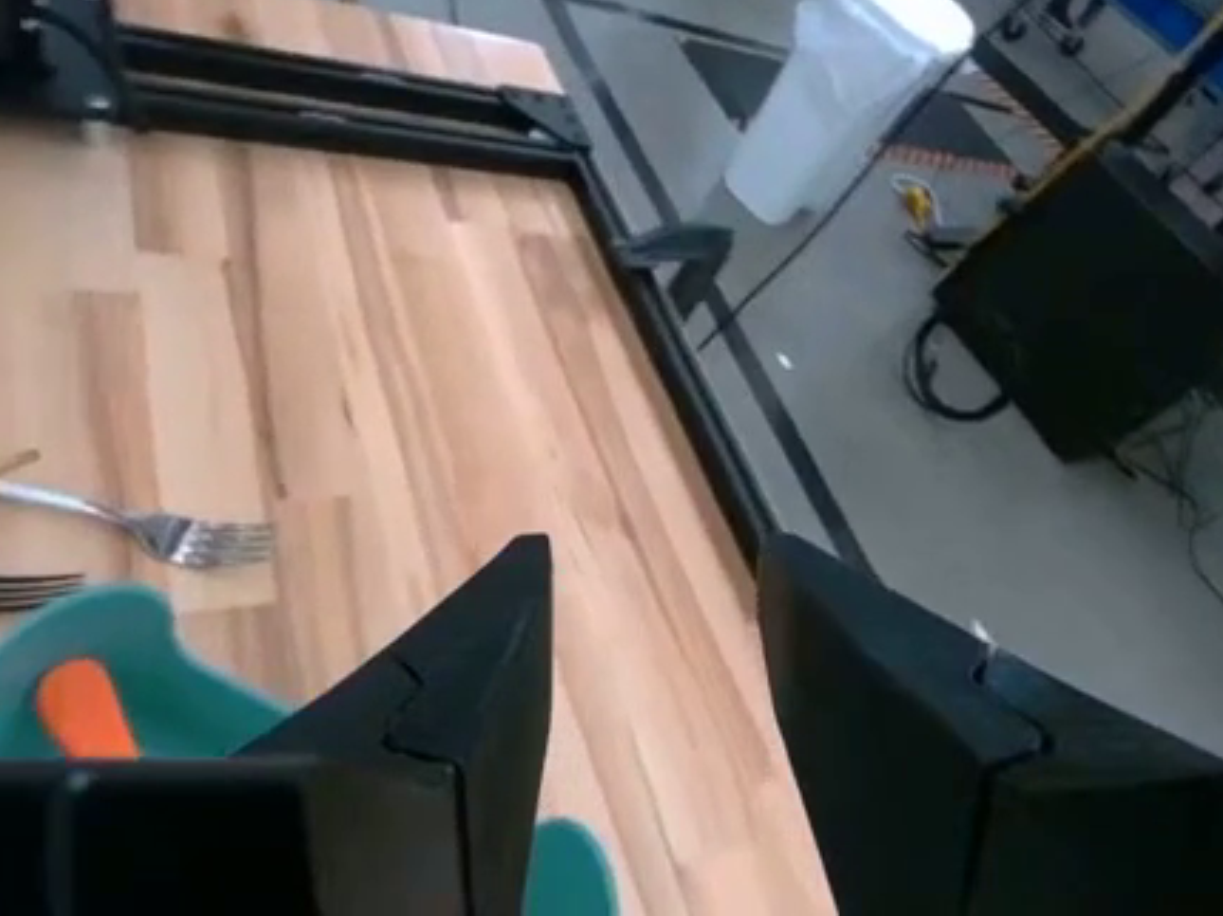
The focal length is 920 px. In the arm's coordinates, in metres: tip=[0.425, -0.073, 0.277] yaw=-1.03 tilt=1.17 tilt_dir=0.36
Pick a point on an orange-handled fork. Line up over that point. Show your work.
Orange-handled fork: at (194, 544)
Going straight down, the gripper lands: below the image
Offset right in the image ≈ -0.073 m
Offset up in the image ≈ 0.165 m
Image right, in the arm's axes = (cos(yaw), sin(yaw)) = (cos(-1.03), sin(-1.03)) = (0.515, -0.857)
Image up, in the arm's axes = (-sin(yaw), cos(yaw)) = (0.857, 0.515)
Move = offset right × image right + offset up × image up = -0.073 × (0.515, -0.857) + 0.165 × (0.857, 0.515) = (0.104, 0.148) m
New position = tip + move = (0.425, -0.073) + (0.104, 0.148) = (0.529, 0.075) m
Distance to move = √(0.104² + 0.148²) = 0.181 m
Already lined up (within 0.02 m)? 0.181 ≥ 0.02, so no
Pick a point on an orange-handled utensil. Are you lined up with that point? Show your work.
Orange-handled utensil: at (72, 701)
Going straight down, the gripper lands: below the image
Offset right in the image ≈ -0.088 m
Offset up in the image ≈ 0.071 m
Image right, in the arm's axes = (cos(yaw), sin(yaw)) = (cos(-1.03), sin(-1.03)) = (0.515, -0.857)
Image up, in the arm's axes = (-sin(yaw), cos(yaw)) = (0.857, 0.515)
Move = offset right × image right + offset up × image up = -0.088 × (0.515, -0.857) + 0.071 × (0.857, 0.515) = (0.016, 0.112) m
New position = tip + move = (0.425, -0.073) + (0.016, 0.112) = (0.441, 0.039) m
Distance to move = √(0.016² + 0.112²) = 0.113 m
Lined up (within 0.02 m)? 0.113 ≥ 0.02, so no
